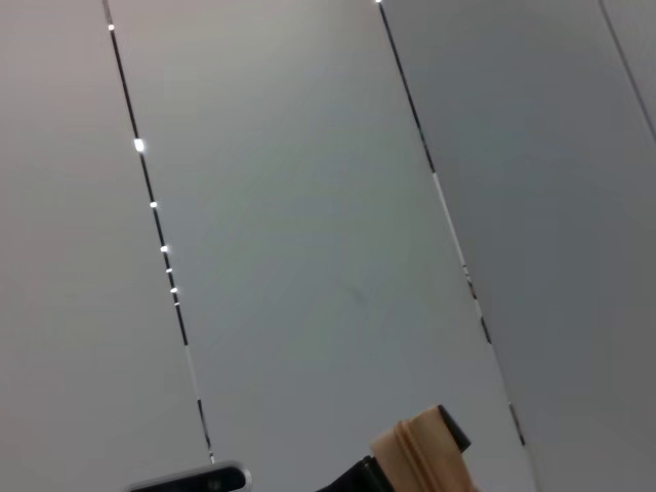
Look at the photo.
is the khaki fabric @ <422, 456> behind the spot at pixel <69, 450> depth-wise Nope.
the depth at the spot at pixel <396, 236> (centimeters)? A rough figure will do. 91 cm.
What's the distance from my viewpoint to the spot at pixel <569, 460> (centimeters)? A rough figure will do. 80 cm.
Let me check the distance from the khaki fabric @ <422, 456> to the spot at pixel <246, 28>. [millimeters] 824 mm.
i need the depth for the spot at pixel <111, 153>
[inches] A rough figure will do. 34 in.
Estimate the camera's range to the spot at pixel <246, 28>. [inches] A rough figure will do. 37 in.
